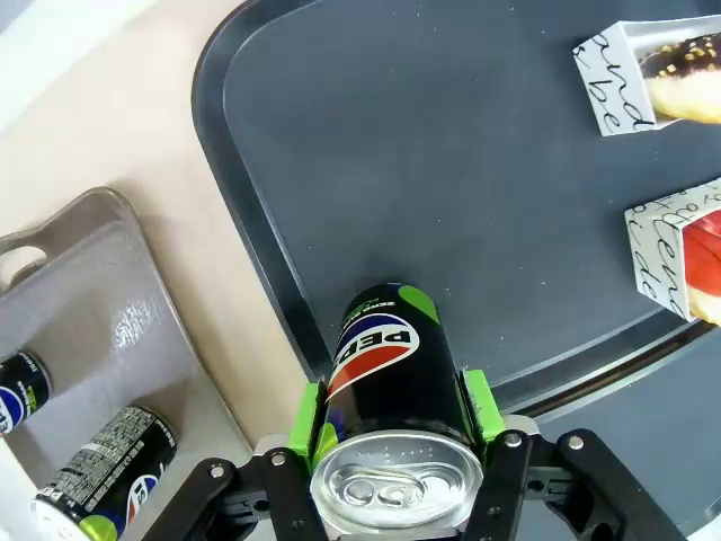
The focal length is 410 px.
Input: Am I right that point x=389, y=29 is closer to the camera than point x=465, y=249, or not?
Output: Yes
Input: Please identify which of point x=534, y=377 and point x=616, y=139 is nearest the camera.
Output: point x=616, y=139
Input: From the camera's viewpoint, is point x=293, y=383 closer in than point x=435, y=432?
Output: No
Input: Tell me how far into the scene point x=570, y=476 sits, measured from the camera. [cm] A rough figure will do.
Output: 9
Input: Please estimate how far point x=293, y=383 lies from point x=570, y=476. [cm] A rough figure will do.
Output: 17
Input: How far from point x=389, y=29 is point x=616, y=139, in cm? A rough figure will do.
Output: 14
